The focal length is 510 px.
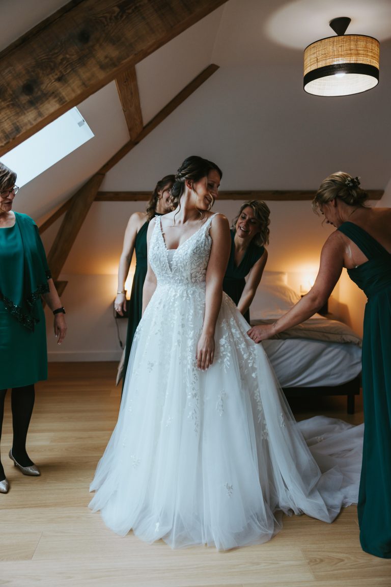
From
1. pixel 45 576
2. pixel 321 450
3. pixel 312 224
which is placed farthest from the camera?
pixel 312 224

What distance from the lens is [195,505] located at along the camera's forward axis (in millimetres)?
2082

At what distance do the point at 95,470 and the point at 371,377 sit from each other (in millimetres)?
1533

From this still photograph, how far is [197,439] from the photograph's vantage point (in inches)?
82.7

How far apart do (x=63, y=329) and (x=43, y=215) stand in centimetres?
206

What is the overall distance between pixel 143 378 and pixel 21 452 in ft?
3.09

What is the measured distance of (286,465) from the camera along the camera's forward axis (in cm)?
226

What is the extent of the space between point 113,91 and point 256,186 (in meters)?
2.38

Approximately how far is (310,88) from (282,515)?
270 cm

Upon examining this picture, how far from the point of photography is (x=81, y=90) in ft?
6.45

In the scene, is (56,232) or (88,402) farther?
(56,232)

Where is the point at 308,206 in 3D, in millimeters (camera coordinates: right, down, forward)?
(1238, -953, 5555)

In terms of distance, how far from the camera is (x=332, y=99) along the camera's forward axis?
444 centimetres

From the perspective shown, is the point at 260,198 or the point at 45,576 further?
the point at 260,198

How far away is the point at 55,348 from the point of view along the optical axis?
5879 mm

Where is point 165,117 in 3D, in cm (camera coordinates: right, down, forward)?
(-27, -157, 452)

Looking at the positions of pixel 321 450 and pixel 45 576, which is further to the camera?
pixel 321 450

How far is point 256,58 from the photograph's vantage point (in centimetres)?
405

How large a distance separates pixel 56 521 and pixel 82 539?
211 mm

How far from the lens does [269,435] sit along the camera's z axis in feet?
7.39

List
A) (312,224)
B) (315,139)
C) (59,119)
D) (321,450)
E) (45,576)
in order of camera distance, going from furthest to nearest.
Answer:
(312,224) → (315,139) → (59,119) → (321,450) → (45,576)

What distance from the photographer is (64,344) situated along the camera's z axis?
5922 mm

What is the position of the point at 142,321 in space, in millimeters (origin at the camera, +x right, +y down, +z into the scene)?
(-247, 130, 2369)
